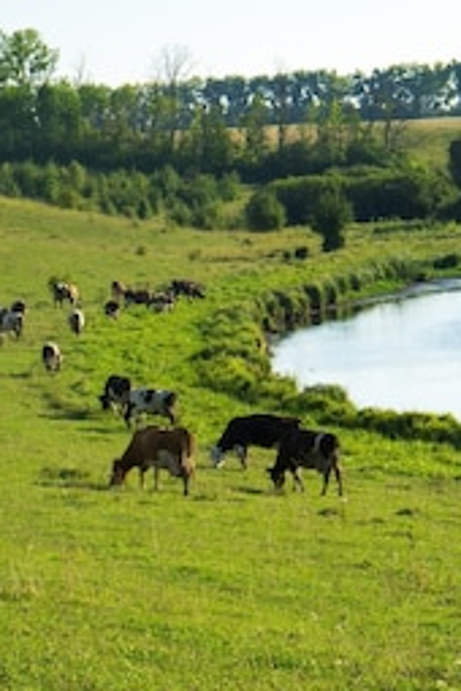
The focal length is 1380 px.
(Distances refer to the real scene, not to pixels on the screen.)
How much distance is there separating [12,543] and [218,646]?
20.1 feet

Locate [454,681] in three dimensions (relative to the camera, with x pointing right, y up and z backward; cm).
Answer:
(242, -366, -1510)

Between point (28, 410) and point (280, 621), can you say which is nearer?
point (280, 621)

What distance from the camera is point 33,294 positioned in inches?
2618

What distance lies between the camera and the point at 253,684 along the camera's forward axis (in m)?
14.4

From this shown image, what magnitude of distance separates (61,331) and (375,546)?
3402 centimetres

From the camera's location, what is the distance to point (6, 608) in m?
16.6

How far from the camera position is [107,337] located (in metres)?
55.5

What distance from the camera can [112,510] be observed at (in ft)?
82.2

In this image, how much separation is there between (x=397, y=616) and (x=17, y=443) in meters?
16.3

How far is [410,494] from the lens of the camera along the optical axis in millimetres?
30042

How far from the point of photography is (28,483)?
27297mm

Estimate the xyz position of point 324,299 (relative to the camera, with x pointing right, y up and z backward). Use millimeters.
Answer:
(5361, 2628, -81000)

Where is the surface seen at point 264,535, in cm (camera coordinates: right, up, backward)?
(58, -330, -2397)

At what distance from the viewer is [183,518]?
24930 millimetres

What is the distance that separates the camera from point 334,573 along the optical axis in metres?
21.0

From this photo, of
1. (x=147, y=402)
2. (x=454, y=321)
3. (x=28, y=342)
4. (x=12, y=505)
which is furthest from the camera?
(x=454, y=321)

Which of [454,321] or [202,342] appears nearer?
[202,342]

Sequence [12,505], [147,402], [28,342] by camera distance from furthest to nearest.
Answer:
[28,342]
[147,402]
[12,505]

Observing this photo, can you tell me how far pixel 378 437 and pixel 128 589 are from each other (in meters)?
20.7

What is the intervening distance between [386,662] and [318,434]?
1457 cm

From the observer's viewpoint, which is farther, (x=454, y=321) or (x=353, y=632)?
(x=454, y=321)

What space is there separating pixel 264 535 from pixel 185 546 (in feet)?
7.05
